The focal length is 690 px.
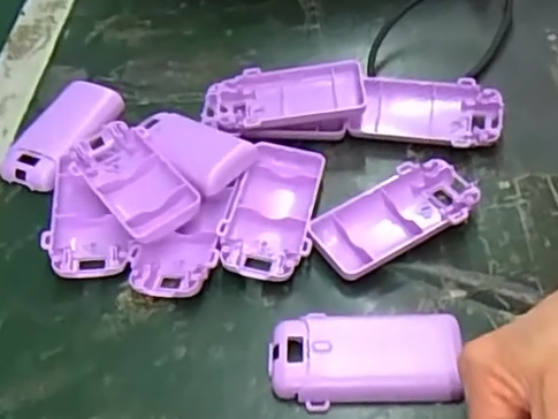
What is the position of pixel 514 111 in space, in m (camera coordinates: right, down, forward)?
(0.158, -0.066, 0.467)

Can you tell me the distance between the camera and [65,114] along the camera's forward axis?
18.46 inches

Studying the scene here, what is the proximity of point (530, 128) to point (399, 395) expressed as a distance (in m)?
0.214

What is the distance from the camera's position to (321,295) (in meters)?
0.374

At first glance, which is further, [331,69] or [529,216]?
[331,69]

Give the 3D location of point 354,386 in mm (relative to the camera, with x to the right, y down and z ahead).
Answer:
(36, 85, 332)

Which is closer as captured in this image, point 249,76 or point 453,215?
point 453,215

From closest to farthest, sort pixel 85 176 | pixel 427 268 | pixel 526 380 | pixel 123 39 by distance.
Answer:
pixel 526 380
pixel 427 268
pixel 85 176
pixel 123 39

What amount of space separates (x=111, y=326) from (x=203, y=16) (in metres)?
0.296

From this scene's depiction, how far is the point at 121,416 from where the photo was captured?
0.339 m

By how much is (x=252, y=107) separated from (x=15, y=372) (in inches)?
8.62

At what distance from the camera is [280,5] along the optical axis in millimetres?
566

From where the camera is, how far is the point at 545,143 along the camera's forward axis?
432 millimetres

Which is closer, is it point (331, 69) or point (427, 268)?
point (427, 268)

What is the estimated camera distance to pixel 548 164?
0.421 meters

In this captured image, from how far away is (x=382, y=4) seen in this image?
0.544m

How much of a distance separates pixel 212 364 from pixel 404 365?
97mm

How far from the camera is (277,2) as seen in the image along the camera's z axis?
56.8 cm

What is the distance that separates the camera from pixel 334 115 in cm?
43.1

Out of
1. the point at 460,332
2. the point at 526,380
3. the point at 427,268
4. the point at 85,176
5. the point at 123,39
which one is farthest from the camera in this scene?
the point at 123,39

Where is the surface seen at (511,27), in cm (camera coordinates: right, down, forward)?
(16.8, -13.2, 50.2)

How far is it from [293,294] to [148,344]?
8.2 centimetres

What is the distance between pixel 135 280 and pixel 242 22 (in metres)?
0.271
